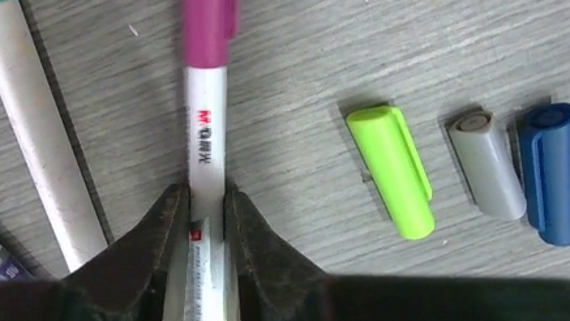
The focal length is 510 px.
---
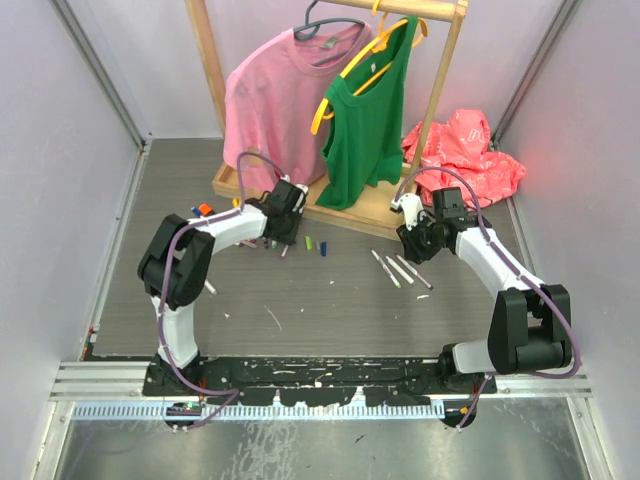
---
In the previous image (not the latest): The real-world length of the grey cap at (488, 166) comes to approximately 33 millimetres.
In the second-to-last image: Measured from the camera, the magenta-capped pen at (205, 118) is 130 millimetres away.
